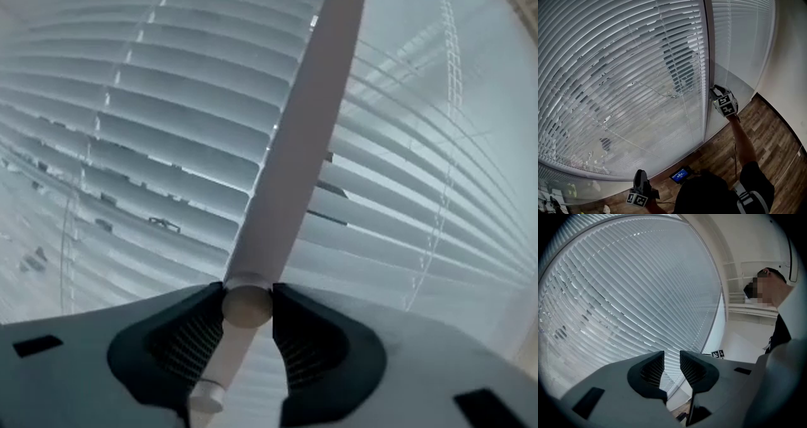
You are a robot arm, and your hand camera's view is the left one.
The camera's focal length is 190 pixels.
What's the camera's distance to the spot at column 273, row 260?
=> Approx. 118 mm
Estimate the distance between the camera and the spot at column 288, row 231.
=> Approx. 116 mm
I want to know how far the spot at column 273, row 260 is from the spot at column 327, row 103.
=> Approx. 105 mm
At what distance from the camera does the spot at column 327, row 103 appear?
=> Approx. 108 mm
